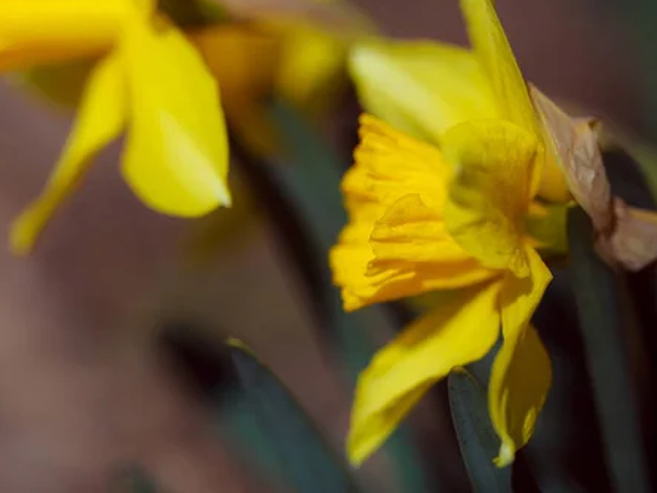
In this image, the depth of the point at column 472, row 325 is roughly 24.1 centimeters.
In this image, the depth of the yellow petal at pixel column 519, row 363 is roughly 23.8 centimeters.
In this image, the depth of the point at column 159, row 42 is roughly 28.5 centimeters.
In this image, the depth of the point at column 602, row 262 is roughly 23.8 centimeters.
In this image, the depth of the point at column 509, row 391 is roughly 23.5 centimeters.
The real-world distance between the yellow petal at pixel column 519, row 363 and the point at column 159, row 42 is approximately 9.2 centimeters.
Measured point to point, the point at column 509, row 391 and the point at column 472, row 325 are 1.2 centimeters apart.
